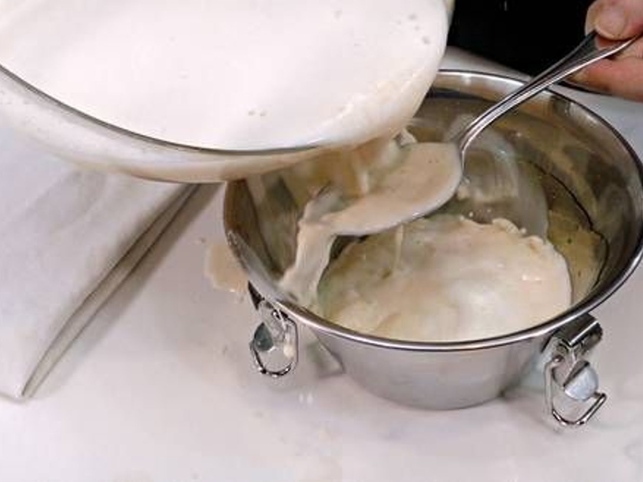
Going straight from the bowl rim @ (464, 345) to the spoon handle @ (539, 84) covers one hundred thirty-six millimetres.
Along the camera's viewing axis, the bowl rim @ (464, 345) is seven hundred twenty-three millimetres out.
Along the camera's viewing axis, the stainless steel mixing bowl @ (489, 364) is seven hundred fifty-three millimetres out.
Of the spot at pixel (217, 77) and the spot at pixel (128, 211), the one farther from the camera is the spot at pixel (128, 211).
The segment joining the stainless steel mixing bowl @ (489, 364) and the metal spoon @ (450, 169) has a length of ninety-eight millimetres.
